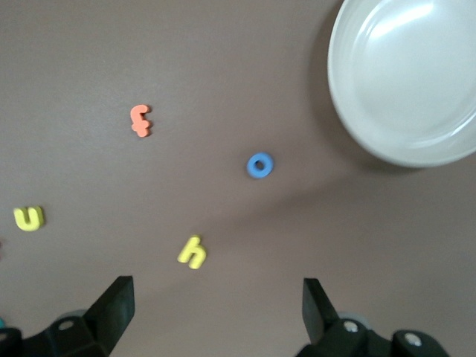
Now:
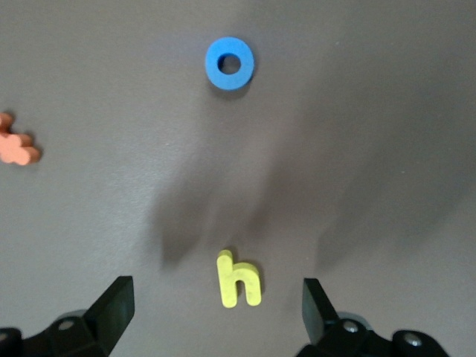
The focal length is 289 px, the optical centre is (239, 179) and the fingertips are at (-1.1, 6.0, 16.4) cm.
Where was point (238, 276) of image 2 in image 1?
[194, 250]
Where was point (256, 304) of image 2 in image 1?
[195, 268]
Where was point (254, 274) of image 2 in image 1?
[203, 254]
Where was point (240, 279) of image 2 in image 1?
[195, 252]
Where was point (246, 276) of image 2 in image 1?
[199, 253]
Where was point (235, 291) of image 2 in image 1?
[188, 256]
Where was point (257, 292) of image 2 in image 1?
[199, 262]
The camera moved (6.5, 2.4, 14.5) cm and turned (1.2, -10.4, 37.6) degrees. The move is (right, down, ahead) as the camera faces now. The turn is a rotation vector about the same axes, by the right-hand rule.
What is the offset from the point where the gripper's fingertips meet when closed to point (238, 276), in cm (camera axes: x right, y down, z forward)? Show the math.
Match in image 1: (194, 250)
Lens distortion: small
Without the rotation = (194, 250) rotated by (-1.2, 10.4, -37.6) degrees = (298, 252)
Parallax in x = 298 − 238 = 60 px
Pixels from centre = 298 − 239 = 59 px
Depth = (focal length × move right − pixels from centre × move ahead) ÷ parallax = (289 × 6.5 − 59 × 14.5) ÷ 60 = (1878.5 − 855.5) ÷ 60 = 1023 ÷ 60 = 17.1 cm
Right of the camera = (x − centre x) × depth ÷ focal length = (238 − 239) × 17.1 ÷ 289 = -0.1 cm
Down from the camera = (y − centre y) × depth ÷ focal length = (276 − 179) × 17.1 ÷ 289 = 5.7 cm
Offset = (right, down, depth) − fingertips = (-0.1, 5.7, 17.1) − (-1.1, 6.0, 16.4) = (1.0, -0.3, 0.7) cm
Between the fingers? maybe
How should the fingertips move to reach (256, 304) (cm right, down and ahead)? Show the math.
Match in image 1: (195, 268)
Lens distortion: small
Without the rotation = (195, 268) rotated by (-1.2, 10.4, -37.6) degrees = (310, 267)
Parallax in x = 310 − 256 = 54 px
Pixels from centre = 310 − 239 = 71 px
Depth = (focal length × move right − pixels from centre × move ahead) ÷ parallax = (289 × 6.5 − 71 × 14.5) ÷ 54 = (1878.5 − 1029.5) ÷ 54 = 849 ÷ 54 = 15.7 cm
Right of the camera = (x − centre x) × depth ÷ focal length = (256 − 239) × 15.7 ÷ 289 = 0.9 cm
Down from the camera = (y − centre y) × depth ÷ focal length = (304 − 179) × 15.7 ÷ 289 = 6.8 cm
Offset = (right, down, depth) − fingertips = (0.9, 6.8, 15.7) − (-1.1, 6.0, 16.4) = (2.0, 0.8, -0.7) cm
Between the fingers? yes
